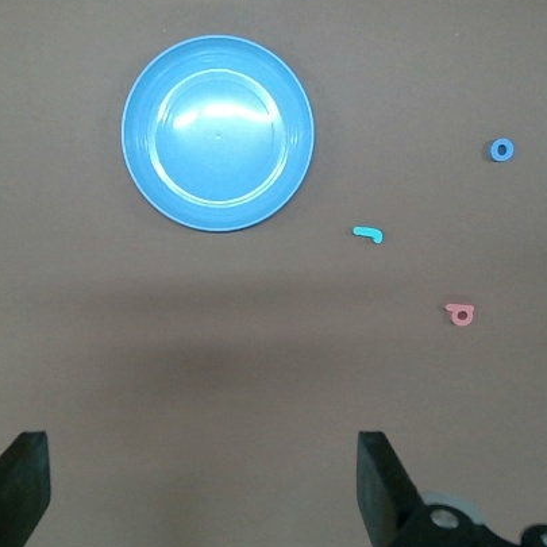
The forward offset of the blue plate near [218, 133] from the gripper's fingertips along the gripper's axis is 40.5 centimeters.
